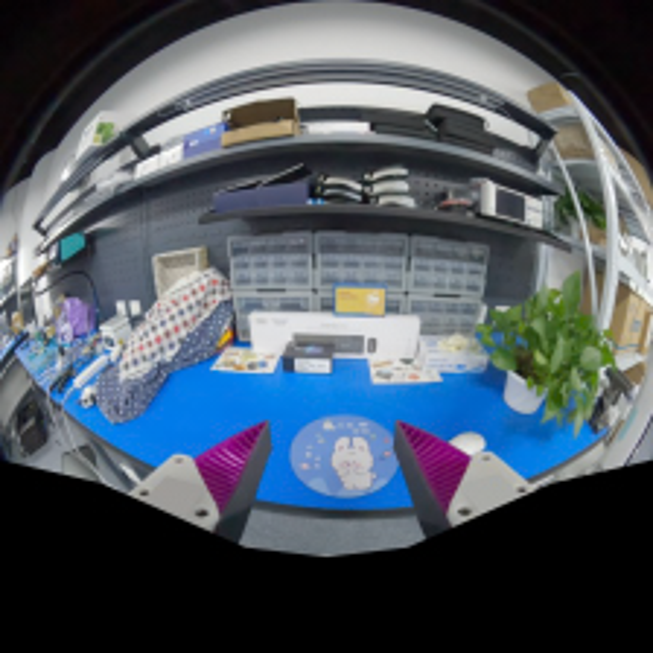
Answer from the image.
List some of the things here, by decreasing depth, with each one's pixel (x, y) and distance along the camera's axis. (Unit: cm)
1. long white box: [377, 336]; 76.3 cm
2. polka dot cloth: [188, 304]; 74.0 cm
3. yellow box: [368, 301]; 72.6 cm
4. small black box: [298, 357]; 71.3 cm
5. brown cardboard box: [272, 118]; 61.5 cm
6. blue box: [281, 193]; 61.5 cm
7. blue box: [202, 141]; 59.5 cm
8. polka dot cloth: [120, 397]; 49.2 cm
9. round bunny mouse pad: [339, 456]; 44.3 cm
10. white computer mouse: [467, 441]; 41.0 cm

